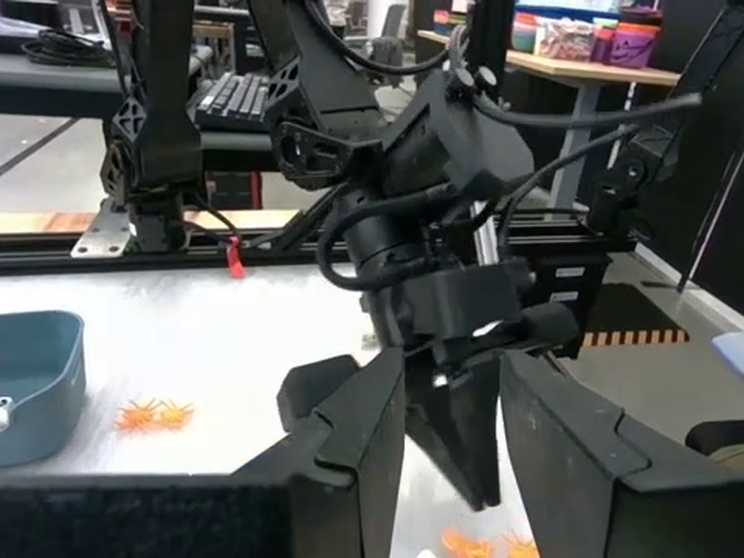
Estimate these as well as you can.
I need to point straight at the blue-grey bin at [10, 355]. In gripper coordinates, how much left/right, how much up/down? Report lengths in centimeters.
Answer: 30.8 cm to the left, then 12.1 cm down
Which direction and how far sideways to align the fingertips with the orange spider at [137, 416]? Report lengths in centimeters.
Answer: 21.0 cm to the left
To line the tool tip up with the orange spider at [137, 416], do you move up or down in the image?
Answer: down
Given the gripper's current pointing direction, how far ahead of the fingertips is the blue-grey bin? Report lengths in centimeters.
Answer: 23.2 cm
